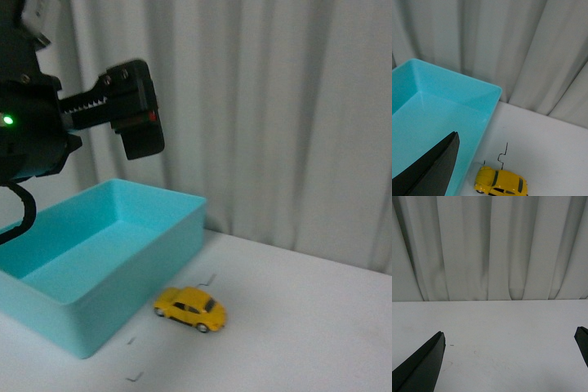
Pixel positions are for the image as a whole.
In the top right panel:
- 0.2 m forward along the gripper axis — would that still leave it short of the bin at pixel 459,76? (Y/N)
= Y
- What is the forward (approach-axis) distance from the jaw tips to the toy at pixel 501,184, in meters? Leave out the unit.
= 0.110
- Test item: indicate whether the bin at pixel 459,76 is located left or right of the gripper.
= left
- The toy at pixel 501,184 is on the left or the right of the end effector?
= left
